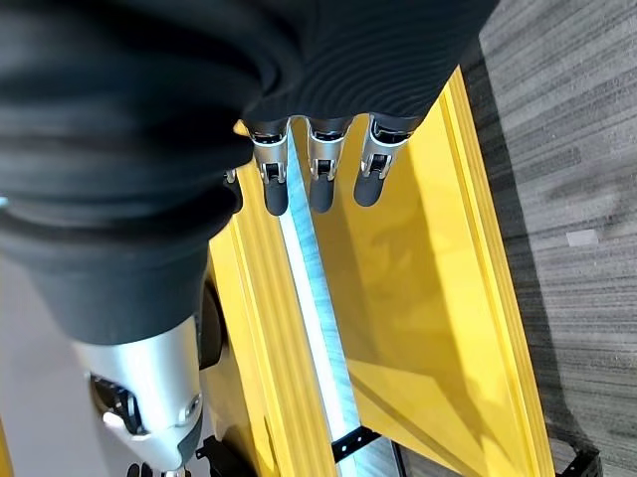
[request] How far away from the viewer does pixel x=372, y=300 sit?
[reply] Looks like 60.3 centimetres.
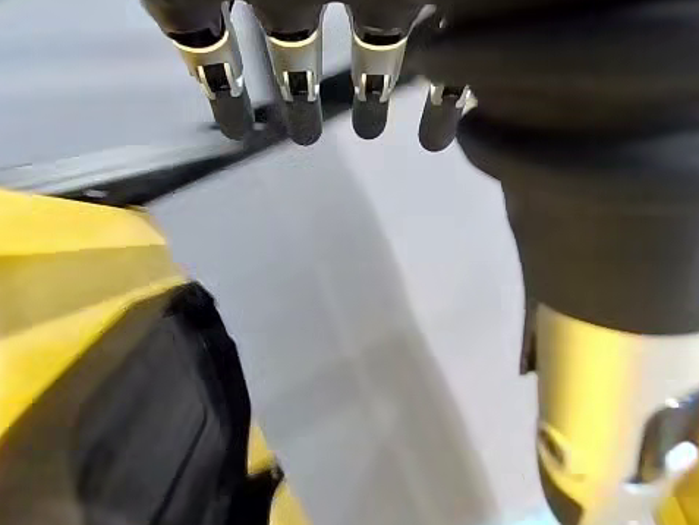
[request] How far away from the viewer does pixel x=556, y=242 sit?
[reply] Looks like 6.7 centimetres.
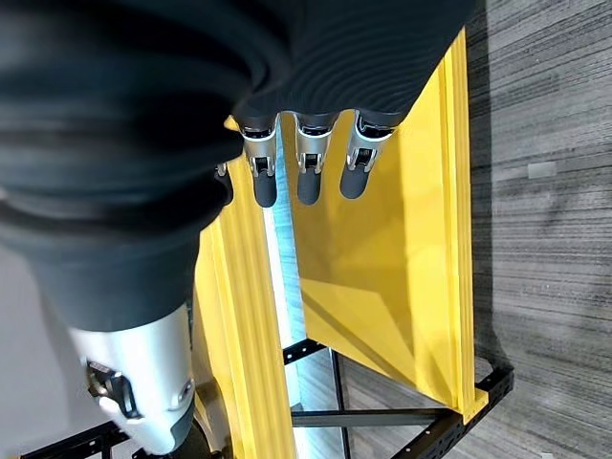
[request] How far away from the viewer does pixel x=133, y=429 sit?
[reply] Looks like 7.6 centimetres.
